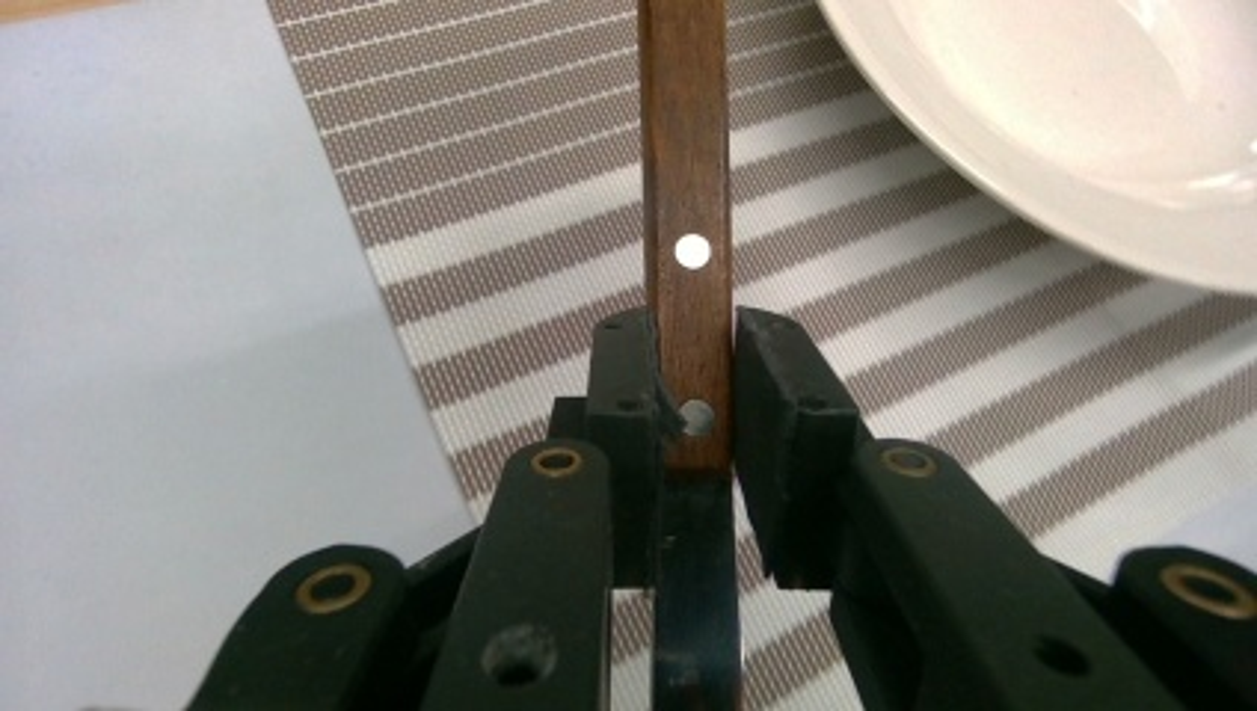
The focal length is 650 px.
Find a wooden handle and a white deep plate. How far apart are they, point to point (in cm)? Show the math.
Wooden handle: pixel (683, 146), depth: about 10.0 cm
White deep plate: pixel (1080, 99), depth: about 20.7 cm
Difference in the image plane: about 14.7 cm
Depth difference = 20.7 - 10.0 = 10.7 cm
Distance = sqrt(difference in the image plane^2 + depth difference^2) = sqrt(14.7^2 + 10.7^2) = 18.2 cm
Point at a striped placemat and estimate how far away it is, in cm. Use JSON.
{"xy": [1053, 362], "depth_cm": 18.0}
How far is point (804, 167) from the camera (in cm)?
18.9
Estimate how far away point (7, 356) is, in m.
0.143
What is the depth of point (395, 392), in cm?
15.2
